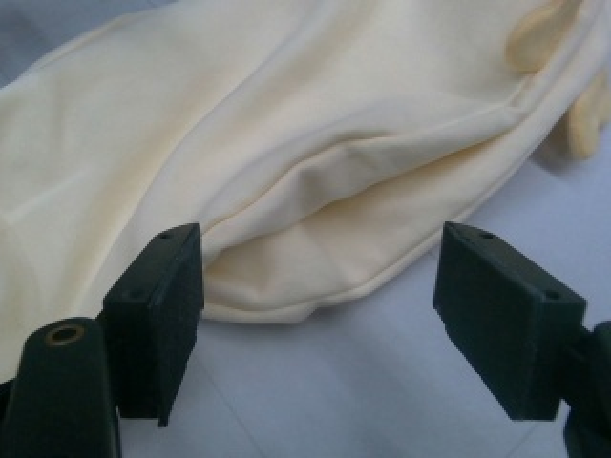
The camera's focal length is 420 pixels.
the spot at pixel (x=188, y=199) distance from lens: 12.0 centimeters
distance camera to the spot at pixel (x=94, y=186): 13.8 centimeters
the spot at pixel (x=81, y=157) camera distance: 14.3 centimeters
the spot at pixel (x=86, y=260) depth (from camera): 12.8 centimeters
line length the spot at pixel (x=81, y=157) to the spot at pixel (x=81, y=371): 10.9 centimeters
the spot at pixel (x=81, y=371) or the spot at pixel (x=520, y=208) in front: the spot at pixel (x=81, y=371)
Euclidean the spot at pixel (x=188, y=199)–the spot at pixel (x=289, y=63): 8.4 centimeters
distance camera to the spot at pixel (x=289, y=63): 17.2 centimeters
